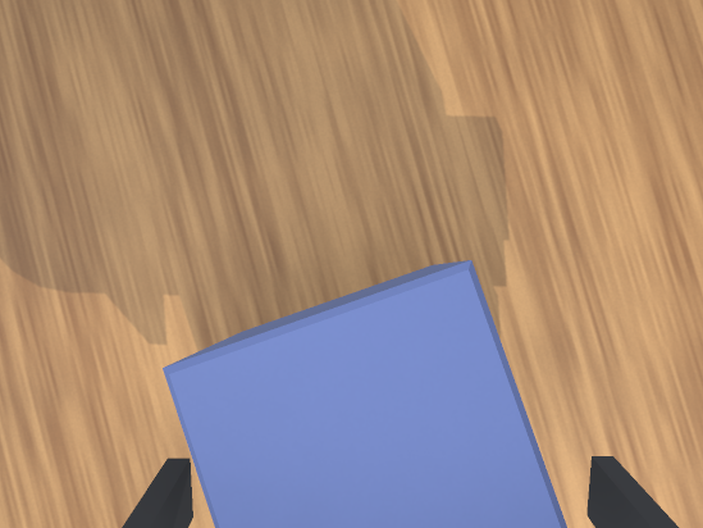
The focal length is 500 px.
Input: So how far away from us is the cube near (370, 433) in this picture in cm? Number only.
Output: 8.6
Input: Estimate the distance from the camera to the surface at (461, 98). [cm] Number only.
Output: 14.4
Input: At what distance from the camera does the surface at (382, 137) appear in cm? Number only.
Output: 14.4
Input: Has the surface at (305, 388) got more than 20 cm of space between it and the camera?
Output: No
Input: How far off is the surface at (365, 231) from whoever took this picture in cm? Number only.
Output: 14.4
